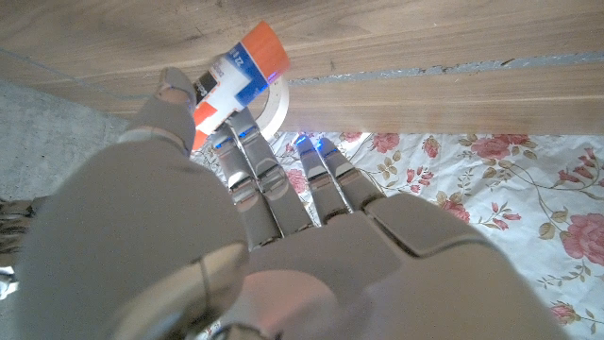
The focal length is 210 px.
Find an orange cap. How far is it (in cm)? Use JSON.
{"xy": [260, 42], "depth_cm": 11.0}
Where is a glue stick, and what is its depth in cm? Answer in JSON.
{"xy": [246, 70], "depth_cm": 11.4}
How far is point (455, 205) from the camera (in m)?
0.437
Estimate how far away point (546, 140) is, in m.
0.413
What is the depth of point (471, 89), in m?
0.294
